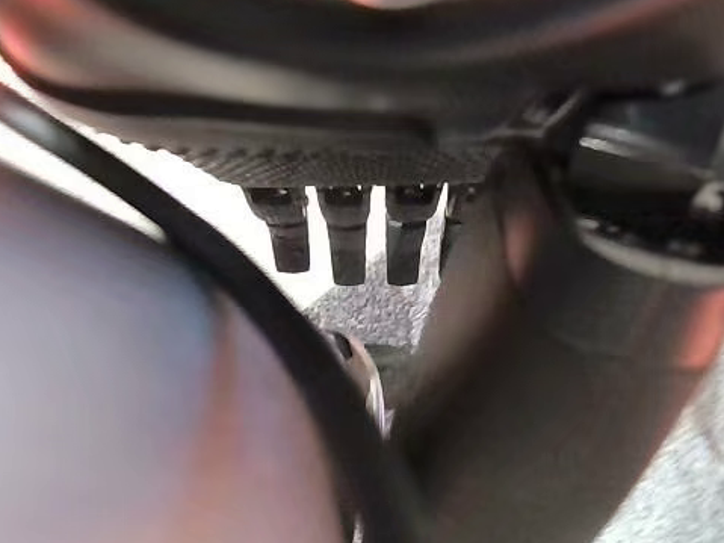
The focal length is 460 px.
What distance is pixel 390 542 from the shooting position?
0.250 feet

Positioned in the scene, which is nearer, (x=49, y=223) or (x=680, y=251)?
(x=680, y=251)

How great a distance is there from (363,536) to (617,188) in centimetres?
6.7

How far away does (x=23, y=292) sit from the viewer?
6.7 cm

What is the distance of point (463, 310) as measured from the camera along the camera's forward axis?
0.233ft

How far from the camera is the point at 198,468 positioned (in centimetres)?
7.4

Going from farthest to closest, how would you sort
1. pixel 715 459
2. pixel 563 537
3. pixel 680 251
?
pixel 715 459
pixel 563 537
pixel 680 251

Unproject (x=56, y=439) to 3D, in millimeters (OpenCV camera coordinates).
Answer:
(-41, 23, 61)

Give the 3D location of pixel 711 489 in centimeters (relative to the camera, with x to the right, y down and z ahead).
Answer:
(38.3, 23.9, 49.1)

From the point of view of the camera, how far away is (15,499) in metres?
0.06

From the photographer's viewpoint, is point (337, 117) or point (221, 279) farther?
point (221, 279)

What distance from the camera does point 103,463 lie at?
0.209 ft

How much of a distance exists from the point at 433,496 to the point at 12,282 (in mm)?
74

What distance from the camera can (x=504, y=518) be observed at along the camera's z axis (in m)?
0.07

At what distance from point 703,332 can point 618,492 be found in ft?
0.10

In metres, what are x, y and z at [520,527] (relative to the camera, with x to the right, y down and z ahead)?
(0.026, 0.042, 0.073)

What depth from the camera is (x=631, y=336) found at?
0.177ft

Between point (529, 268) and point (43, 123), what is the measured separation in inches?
3.15

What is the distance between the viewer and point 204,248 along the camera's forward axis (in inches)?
3.47

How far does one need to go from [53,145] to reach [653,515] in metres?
0.61

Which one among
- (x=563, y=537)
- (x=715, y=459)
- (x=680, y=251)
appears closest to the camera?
(x=680, y=251)

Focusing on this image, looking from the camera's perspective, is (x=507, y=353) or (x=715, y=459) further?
(x=715, y=459)

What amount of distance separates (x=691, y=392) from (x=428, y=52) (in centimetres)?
5.6
